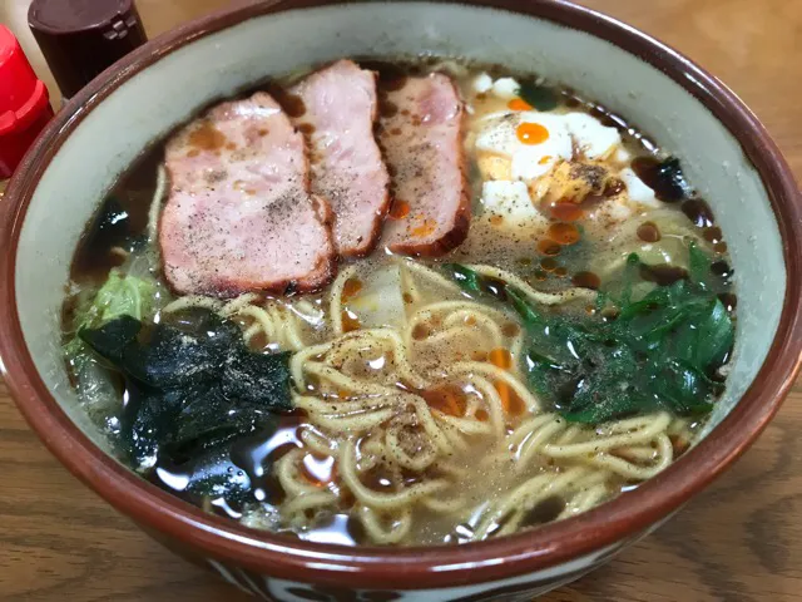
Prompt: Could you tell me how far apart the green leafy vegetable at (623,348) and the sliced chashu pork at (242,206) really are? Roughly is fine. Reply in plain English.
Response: The green leafy vegetable at (623,348) and the sliced chashu pork at (242,206) sit about 107 millimeters from each other.

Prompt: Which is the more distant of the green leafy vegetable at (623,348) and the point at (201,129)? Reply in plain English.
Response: In this photo, of the green leafy vegetable at (623,348) and the point at (201,129), the more distant one is the point at (201,129).

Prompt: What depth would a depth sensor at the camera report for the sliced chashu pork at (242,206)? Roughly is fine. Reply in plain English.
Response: Seen from the camera, the sliced chashu pork at (242,206) lies at a depth of 311 millimeters.

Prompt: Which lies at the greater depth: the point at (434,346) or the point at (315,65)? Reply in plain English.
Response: Between the point at (315,65) and the point at (434,346), the one that lies farther from the camera is the point at (315,65).

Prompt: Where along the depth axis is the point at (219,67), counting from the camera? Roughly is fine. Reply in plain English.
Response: The depth of the point at (219,67) is 330 millimeters.

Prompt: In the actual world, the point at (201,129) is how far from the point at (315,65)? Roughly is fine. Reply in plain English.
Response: Going straight from the point at (201,129) to the point at (315,65) covers 42 millimeters.

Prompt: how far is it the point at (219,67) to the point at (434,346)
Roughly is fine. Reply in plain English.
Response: The straight-line distance between the point at (219,67) and the point at (434,346) is 108 millimeters.

